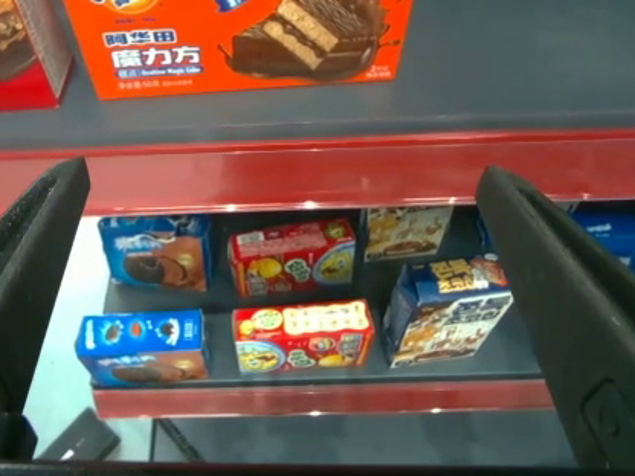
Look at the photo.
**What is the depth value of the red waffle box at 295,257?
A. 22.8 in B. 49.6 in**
A

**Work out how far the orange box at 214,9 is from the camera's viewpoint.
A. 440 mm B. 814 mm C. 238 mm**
C

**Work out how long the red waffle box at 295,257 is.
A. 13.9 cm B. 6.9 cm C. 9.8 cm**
A

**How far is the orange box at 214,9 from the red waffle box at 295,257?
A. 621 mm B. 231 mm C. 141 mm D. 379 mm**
D

